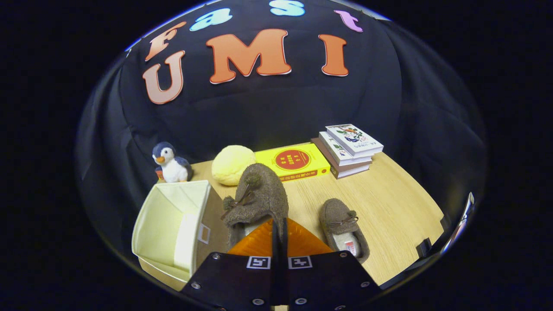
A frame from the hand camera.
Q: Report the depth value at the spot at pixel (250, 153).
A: The depth is 47.9 cm.
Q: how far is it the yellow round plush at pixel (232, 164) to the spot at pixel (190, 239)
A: My estimate is 30.4 cm.
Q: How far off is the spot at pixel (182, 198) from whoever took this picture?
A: 29.6 cm from the camera.
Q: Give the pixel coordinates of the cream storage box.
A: (173, 224)
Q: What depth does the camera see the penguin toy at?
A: Close to 43.3 cm.
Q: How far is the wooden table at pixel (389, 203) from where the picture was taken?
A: The wooden table at pixel (389, 203) sits about 33.6 cm away.
